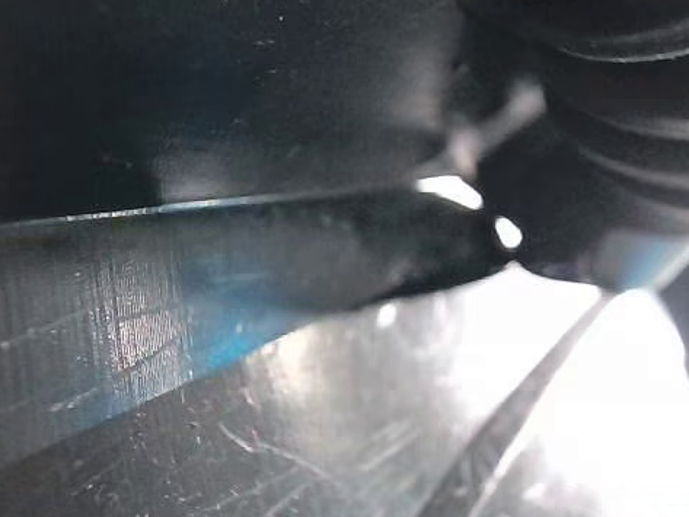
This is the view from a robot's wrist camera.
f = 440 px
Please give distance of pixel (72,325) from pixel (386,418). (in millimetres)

~60 millimetres

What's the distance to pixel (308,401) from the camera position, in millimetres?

~81 millimetres

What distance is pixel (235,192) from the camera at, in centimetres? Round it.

~8 centimetres

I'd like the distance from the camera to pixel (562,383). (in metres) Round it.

~0.12 metres

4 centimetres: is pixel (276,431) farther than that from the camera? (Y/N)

Y

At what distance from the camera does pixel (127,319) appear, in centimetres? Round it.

~7 centimetres

